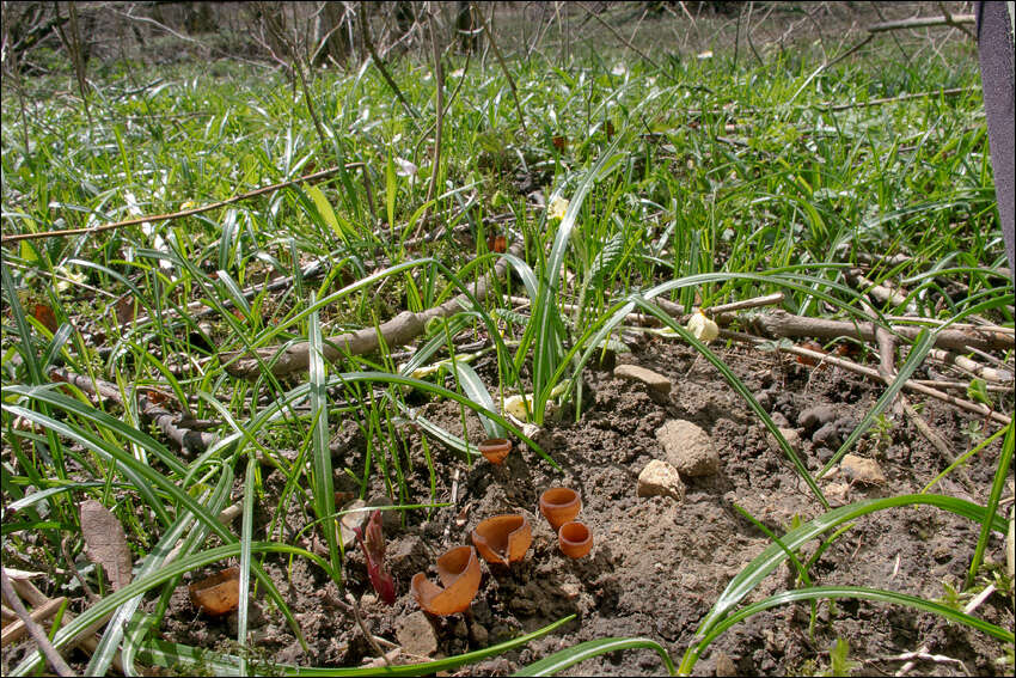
Query: The small cup-shaped mushroom near column 452, row 581 and the pale rock in soil near column 689, row 449: which of them is farther from the lens?
Result: the pale rock in soil
Query: What's your best estimate of how long the dead leaf near column 105, row 542 is?
Result: 4.8 cm
Query: In the real world, how wide is the green grass blade near column 993, row 500?
Result: 0.4 cm
Query: For my lab report, what is the width of the small cup-shaped mushroom near column 452, row 581?
Result: 3.4 cm
